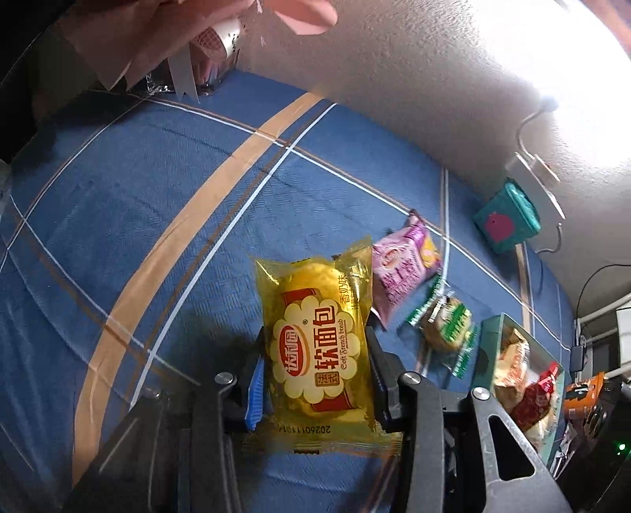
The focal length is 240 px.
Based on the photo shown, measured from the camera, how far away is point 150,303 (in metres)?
0.139

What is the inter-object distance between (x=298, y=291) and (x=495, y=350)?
8.49 inches

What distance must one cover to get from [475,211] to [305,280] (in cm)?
33.8

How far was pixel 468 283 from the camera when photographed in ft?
0.782

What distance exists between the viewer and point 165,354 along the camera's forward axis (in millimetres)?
131

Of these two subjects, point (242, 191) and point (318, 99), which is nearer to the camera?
point (242, 191)

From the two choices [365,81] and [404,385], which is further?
[365,81]

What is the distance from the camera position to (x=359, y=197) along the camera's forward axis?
23.1 centimetres

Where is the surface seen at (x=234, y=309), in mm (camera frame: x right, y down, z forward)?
(-55, 26, 158)

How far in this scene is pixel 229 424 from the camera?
0.202 ft

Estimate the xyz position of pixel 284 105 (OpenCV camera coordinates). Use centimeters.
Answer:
(-3.9, -21.6, 26.2)

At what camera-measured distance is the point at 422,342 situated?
19.3cm

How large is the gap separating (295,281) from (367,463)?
0.157m

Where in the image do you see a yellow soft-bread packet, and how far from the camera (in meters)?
[318, 347], 0.087 meters

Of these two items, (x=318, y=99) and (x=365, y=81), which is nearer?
(x=365, y=81)

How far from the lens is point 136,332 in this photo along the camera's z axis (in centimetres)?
12.9

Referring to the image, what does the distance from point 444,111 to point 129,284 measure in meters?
0.410

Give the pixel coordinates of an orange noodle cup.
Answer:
(584, 395)

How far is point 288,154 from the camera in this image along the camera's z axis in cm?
22.6
